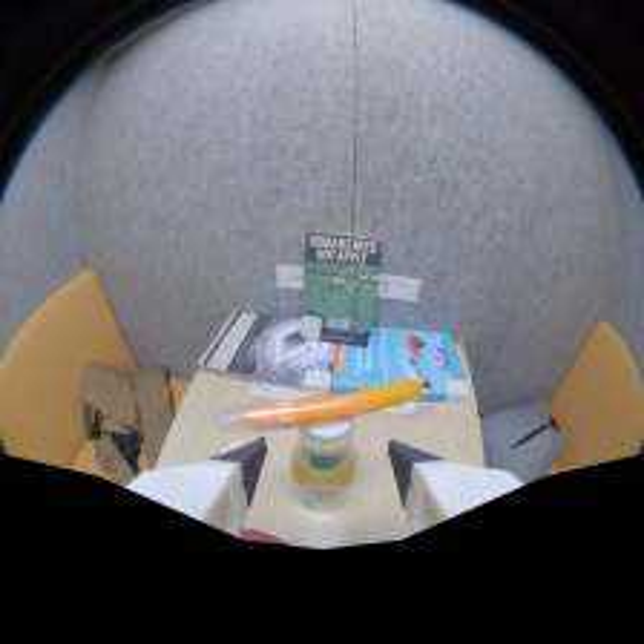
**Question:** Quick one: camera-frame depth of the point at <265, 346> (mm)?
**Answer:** 496 millimetres.

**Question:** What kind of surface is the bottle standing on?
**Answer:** A light wooden table

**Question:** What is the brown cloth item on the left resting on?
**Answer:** A yellow-orange chair

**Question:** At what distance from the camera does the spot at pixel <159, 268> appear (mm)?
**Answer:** Somewhere near 556 millimetres.

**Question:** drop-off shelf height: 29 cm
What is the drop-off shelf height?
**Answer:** 29 cm

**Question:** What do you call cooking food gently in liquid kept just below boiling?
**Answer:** Simmering

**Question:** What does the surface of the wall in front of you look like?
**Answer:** It is a mottled grey, felt-like surface with a thin vertical seam.

